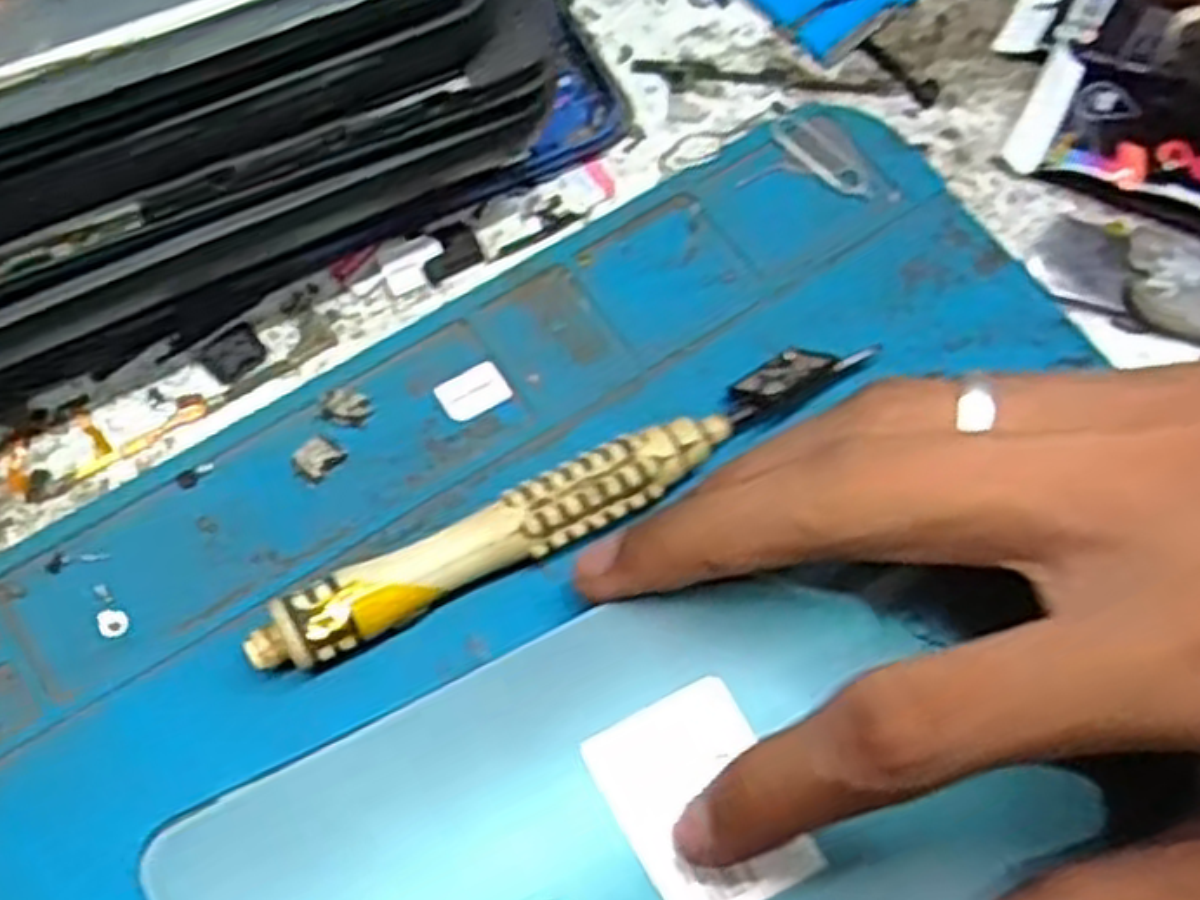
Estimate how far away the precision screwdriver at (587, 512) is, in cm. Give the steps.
Edge pixels: (244, 659), (871, 356)
Actual size parallel to the image plane ≈ 12.5 cm
Size in pixels = √((871 − 244)² + (659 − 356)²) = 696 px
Focal length ≈ 1130 px
Depth = focal length × actual size ÷ size in pixels = 1130 × 12.5 ÷ 696 = 20.3 cm
